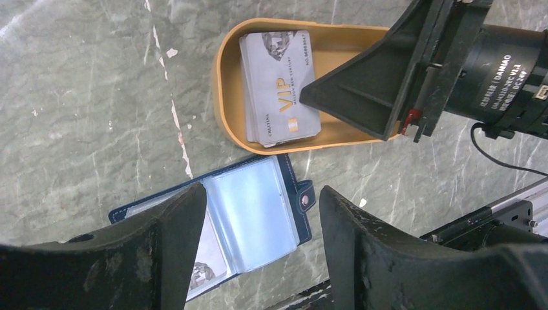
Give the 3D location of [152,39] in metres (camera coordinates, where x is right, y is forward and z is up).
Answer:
(-0.095, 0.218, 0.093)

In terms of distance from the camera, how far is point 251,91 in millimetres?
220

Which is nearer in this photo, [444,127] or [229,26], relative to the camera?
[229,26]

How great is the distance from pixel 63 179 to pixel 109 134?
46mm

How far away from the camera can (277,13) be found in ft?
0.829

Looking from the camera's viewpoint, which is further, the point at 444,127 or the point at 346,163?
the point at 444,127

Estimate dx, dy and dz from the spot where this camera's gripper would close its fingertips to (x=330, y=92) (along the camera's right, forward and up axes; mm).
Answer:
(50, 63, 66)

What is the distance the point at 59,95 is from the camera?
20.0 centimetres

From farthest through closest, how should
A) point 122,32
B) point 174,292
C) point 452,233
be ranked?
point 452,233
point 122,32
point 174,292

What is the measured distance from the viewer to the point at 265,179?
25.2cm

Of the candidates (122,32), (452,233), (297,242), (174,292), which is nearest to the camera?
(174,292)

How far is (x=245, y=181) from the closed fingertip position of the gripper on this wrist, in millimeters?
98

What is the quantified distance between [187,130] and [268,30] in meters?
0.105

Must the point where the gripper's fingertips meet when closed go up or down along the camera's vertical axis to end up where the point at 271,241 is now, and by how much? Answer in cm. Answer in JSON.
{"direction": "down", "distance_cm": 6.2}

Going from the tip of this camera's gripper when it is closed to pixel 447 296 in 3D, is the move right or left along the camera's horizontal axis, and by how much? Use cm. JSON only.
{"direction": "right", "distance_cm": 3.5}

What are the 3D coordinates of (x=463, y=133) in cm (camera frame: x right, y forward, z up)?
(25.0, 36.3, 3.1)

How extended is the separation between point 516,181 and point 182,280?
1.669ft

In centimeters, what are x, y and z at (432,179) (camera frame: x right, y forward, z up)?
(20.2, 35.1, -2.8)

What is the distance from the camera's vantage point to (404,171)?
1.084 ft

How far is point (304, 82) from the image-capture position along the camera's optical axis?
0.234 meters

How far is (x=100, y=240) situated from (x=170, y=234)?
0.089ft

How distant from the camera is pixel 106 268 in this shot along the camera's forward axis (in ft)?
0.199

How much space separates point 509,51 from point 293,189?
186 millimetres

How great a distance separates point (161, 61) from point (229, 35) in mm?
64

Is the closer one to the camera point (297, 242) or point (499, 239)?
point (297, 242)

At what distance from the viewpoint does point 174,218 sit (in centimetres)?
10.2

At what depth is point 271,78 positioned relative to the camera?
8.77 inches
